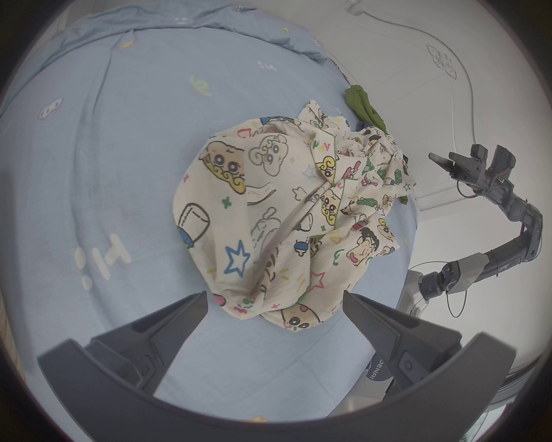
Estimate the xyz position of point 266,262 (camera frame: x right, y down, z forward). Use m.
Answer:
(-0.008, 0.038, 0.135)

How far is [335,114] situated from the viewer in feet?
1.094

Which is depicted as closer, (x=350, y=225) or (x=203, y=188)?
(x=203, y=188)

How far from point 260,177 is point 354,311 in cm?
12.4

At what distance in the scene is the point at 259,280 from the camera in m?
0.125

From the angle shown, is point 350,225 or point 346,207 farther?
point 346,207

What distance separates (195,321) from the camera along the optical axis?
2.79 inches

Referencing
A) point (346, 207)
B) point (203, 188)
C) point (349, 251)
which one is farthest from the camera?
point (346, 207)

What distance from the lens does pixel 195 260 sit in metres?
0.103

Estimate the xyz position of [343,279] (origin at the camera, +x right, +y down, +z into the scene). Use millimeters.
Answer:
(77, 67, 156)

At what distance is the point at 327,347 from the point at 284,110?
0.371 meters

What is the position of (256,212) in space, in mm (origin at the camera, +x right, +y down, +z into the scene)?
(-16, -8, 124)

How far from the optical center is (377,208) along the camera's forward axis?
0.266m

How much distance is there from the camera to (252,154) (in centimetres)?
12.7

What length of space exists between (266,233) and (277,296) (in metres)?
0.061

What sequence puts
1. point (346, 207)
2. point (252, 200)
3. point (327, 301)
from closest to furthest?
1. point (252, 200)
2. point (327, 301)
3. point (346, 207)

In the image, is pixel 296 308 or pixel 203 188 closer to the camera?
pixel 203 188

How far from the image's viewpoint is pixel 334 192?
0.647 ft

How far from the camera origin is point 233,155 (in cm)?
11.6

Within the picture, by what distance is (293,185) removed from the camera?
6.27 inches

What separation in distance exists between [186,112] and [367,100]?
594 mm

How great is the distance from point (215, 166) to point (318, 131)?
0.148 m
